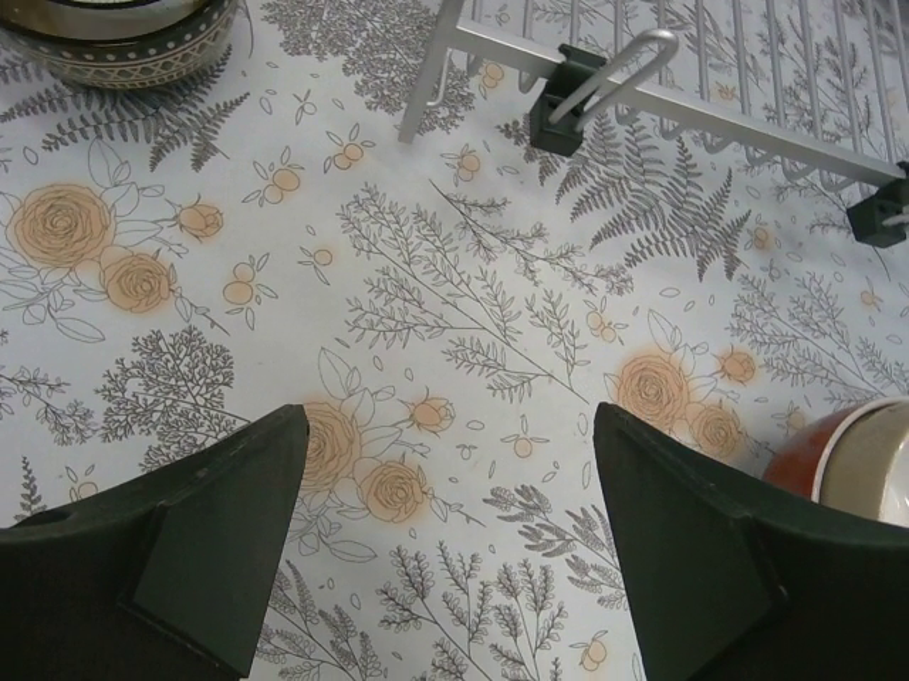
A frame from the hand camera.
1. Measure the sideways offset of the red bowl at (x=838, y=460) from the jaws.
15.8 centimetres right
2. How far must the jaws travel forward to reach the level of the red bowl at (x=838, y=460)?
Approx. 2.9 centimetres
